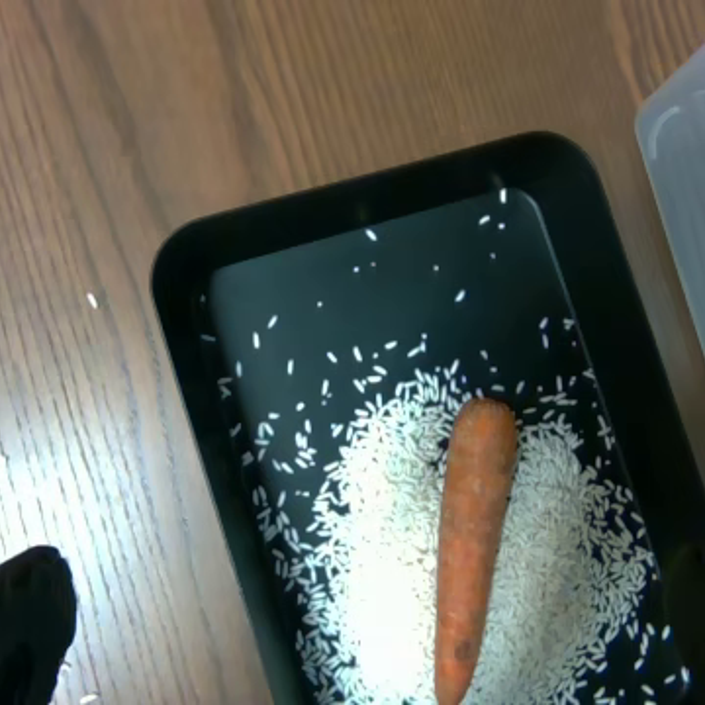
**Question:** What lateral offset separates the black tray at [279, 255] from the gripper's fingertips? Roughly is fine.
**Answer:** 0.04 m to the left.

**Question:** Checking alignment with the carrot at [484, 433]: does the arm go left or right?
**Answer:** Right.

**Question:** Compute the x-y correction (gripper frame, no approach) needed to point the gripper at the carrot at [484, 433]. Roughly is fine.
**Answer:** 0.05 m to the right, 0.07 m down.

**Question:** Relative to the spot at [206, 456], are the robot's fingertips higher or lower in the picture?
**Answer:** Lower.

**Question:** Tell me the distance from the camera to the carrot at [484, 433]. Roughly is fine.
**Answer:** 0.26 m.

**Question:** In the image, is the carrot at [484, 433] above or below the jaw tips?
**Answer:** Above.

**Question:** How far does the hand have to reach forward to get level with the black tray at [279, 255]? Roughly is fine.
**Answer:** 0.20 m.

